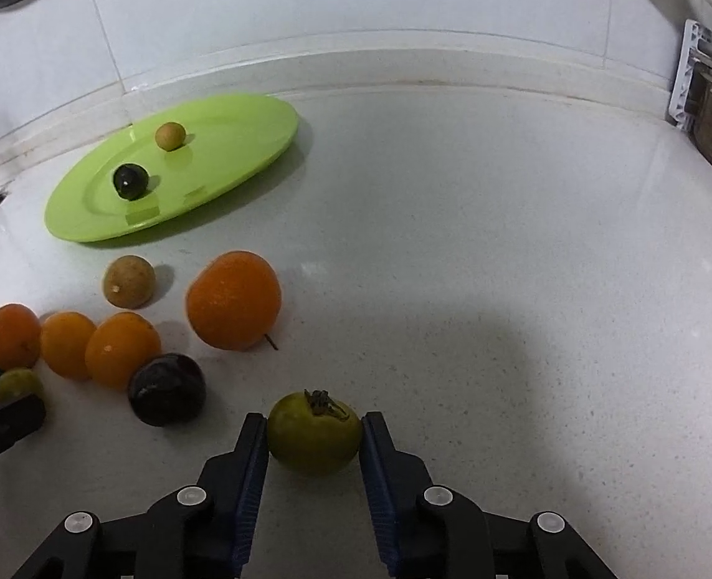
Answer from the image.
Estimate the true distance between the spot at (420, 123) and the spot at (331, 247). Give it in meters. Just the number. 0.173
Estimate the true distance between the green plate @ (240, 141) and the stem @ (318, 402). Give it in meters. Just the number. 0.245
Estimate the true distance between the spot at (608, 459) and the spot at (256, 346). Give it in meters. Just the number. 0.155
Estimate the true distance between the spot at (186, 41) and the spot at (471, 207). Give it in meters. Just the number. 0.350
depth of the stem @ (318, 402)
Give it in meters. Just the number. 0.105
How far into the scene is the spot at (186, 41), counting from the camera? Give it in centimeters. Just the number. 32.6
